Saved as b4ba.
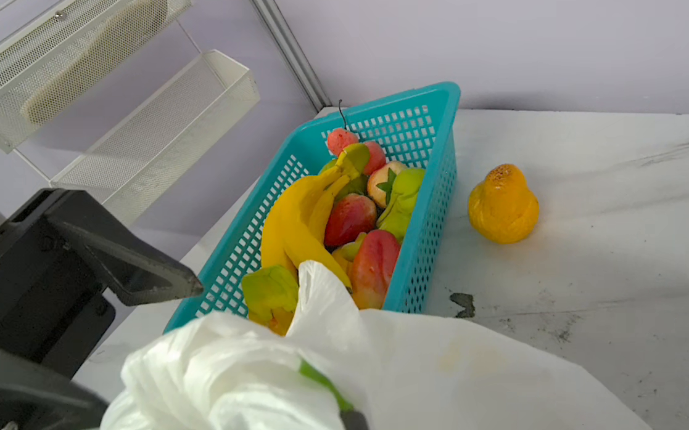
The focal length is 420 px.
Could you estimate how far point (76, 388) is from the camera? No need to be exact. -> 148 millimetres
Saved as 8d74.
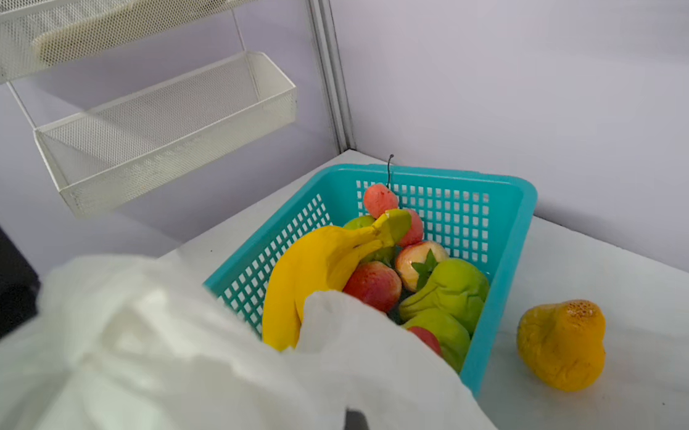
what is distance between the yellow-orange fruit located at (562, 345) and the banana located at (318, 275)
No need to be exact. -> 202 millimetres
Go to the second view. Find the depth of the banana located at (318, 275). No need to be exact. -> 373 millimetres
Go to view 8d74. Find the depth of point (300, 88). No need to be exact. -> 769 millimetres
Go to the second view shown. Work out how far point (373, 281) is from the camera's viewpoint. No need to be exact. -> 437 millimetres
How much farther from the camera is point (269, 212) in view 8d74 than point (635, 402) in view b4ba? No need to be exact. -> 417 millimetres
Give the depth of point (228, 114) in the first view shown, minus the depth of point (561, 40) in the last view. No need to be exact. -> 211 millimetres
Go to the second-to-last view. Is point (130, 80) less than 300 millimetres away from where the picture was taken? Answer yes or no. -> no
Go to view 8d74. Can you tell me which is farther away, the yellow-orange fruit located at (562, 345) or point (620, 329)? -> point (620, 329)
